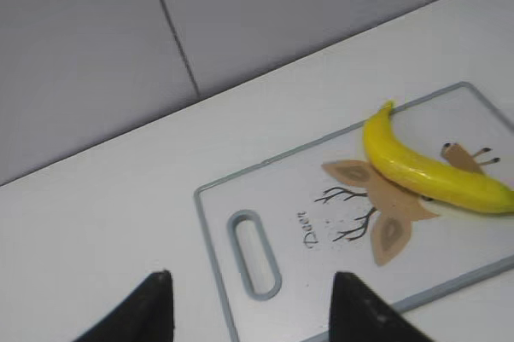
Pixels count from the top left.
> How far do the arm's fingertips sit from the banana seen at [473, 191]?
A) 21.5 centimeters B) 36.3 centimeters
B
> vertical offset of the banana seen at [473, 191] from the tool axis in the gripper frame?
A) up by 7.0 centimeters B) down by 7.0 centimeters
B
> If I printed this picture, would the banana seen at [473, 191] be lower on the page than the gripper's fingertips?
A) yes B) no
B
